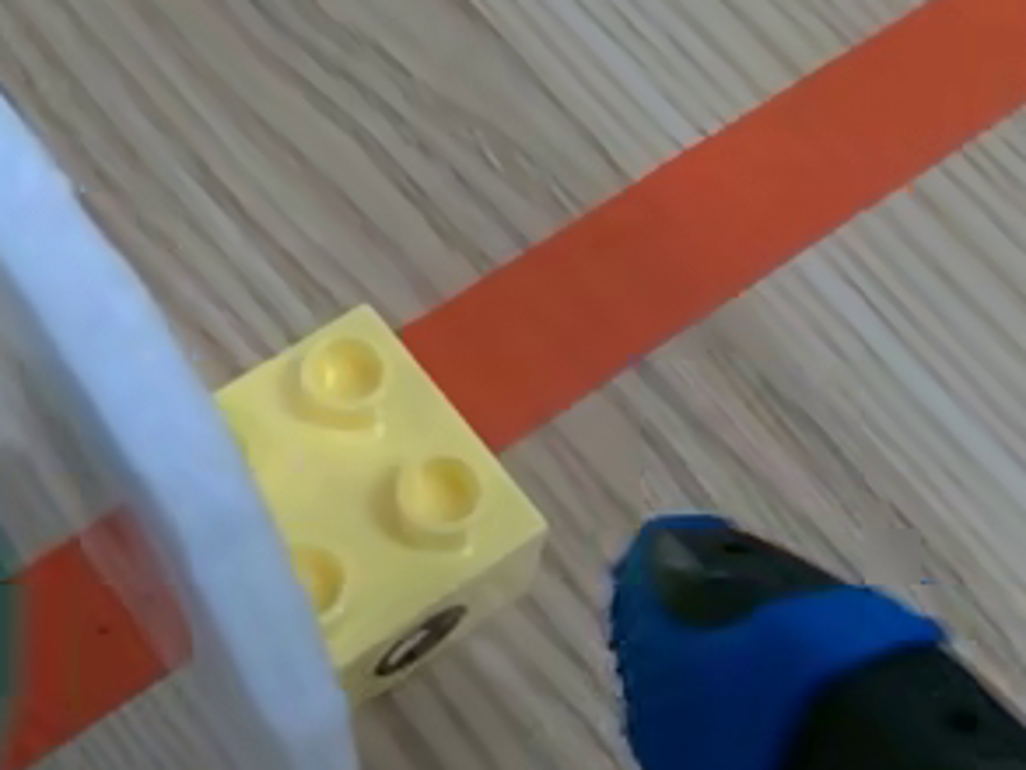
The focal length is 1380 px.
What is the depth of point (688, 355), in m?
0.16
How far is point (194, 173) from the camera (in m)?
0.17
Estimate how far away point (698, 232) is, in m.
0.17
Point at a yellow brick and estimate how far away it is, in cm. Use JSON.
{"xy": [386, 512], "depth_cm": 13.3}
